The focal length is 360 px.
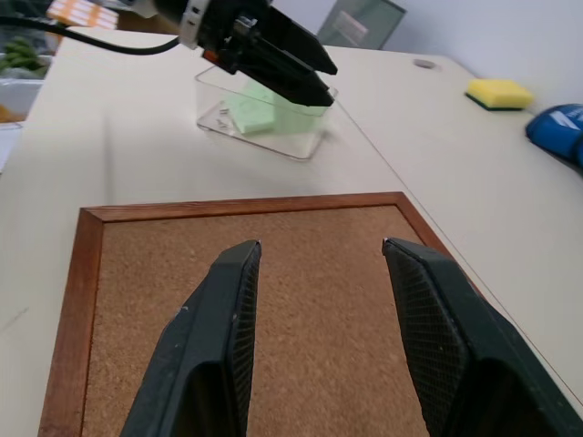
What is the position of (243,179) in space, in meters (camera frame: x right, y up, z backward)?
(-0.041, 0.037, -0.344)

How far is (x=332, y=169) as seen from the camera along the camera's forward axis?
15.22 inches

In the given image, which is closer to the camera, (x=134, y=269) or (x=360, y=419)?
(x=360, y=419)

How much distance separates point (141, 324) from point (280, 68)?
0.188 meters

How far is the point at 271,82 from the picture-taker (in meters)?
0.258

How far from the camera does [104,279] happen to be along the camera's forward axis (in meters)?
0.228

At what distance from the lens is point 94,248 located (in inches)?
9.58

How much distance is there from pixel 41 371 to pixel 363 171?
0.324 meters

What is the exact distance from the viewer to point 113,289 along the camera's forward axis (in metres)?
0.225

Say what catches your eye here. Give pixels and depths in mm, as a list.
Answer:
- pale green note [257, 107]: 377 mm

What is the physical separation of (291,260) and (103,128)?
0.254 m

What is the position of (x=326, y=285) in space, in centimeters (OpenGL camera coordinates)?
(2.8, -4.8, -25.6)

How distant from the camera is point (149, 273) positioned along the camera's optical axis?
0.785ft

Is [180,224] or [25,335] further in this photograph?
[180,224]

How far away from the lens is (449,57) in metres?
0.817

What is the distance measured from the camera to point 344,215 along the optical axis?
321mm

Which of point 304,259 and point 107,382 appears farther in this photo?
point 304,259

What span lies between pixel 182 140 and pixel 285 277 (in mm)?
208
